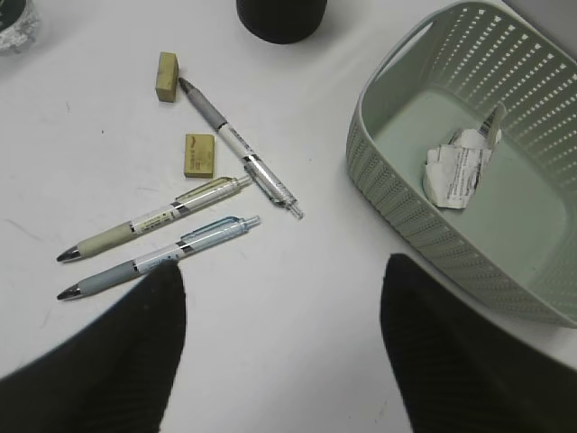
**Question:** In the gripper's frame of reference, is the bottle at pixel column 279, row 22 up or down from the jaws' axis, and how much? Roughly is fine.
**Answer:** The up/down offset of the bottle at pixel column 279, row 22 from the tool axis, in the gripper frame, is 5 cm up.

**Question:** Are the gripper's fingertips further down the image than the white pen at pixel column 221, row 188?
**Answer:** Yep.

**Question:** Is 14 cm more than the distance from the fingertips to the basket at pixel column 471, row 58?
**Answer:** Nope

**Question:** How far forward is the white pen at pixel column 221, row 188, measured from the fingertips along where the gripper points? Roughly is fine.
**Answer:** Roughly 21 cm ahead of the tips.

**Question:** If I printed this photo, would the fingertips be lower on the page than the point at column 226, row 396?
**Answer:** Nope.

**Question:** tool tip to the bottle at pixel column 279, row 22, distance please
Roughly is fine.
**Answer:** About 29 cm straight-line.

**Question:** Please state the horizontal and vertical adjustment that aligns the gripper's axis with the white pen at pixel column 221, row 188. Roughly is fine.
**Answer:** The sideways and vertical offset from the gripper's axis to the white pen at pixel column 221, row 188 is 4 cm left and 6 cm down.

